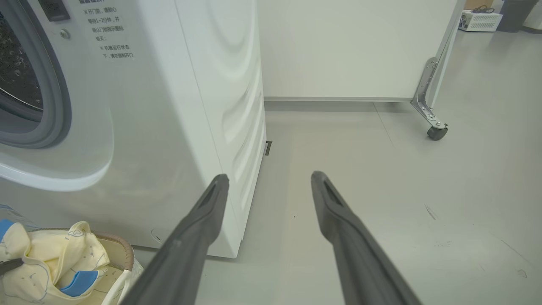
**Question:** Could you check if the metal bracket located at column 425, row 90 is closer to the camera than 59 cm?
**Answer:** No.

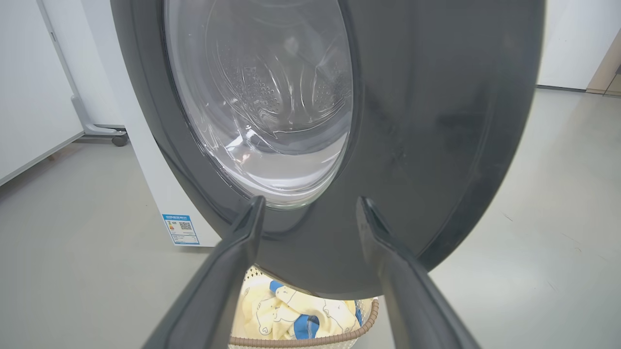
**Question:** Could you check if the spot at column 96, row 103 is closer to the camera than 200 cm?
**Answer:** Yes.

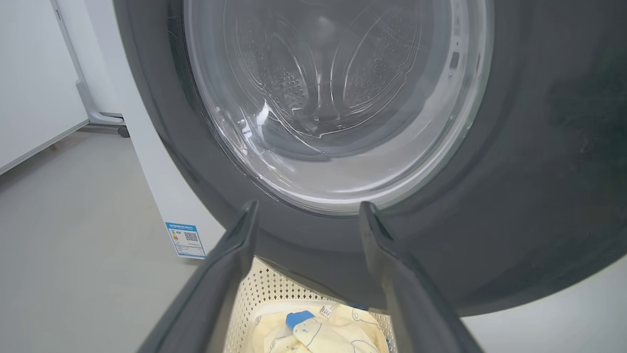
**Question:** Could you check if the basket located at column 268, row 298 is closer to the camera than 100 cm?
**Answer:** Yes.

